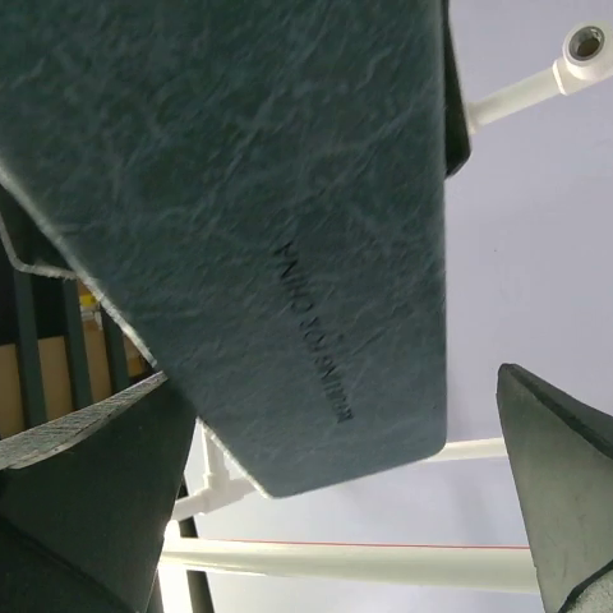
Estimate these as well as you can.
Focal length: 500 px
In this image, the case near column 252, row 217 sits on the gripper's left.
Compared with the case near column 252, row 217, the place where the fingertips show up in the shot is lower.
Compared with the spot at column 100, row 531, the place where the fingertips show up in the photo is higher.
